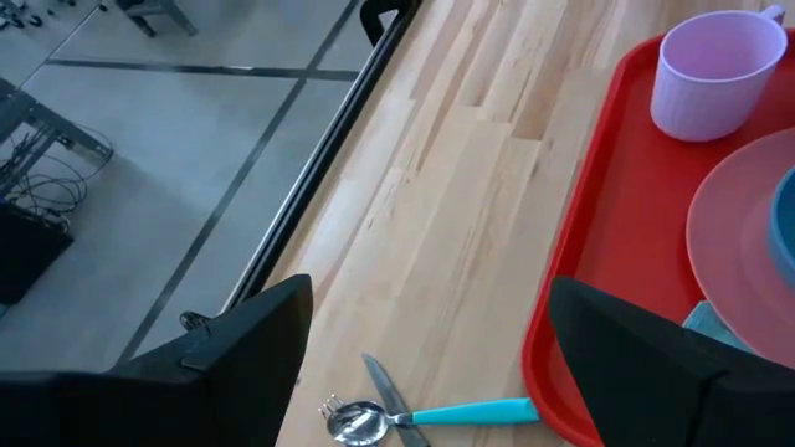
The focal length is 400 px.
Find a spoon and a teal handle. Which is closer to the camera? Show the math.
Spoon: at (360, 421), depth ~ 38.4 cm
Teal handle: at (501, 411), depth ~ 34.5 cm
Comparison: 34.5 < 38.4
Answer: teal handle
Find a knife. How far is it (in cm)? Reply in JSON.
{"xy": [377, 373], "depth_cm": 41.0}
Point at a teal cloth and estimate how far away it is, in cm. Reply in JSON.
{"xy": [702, 320], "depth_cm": 32.4}
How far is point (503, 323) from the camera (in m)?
0.391
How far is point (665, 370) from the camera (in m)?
0.066
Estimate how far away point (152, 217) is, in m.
2.217
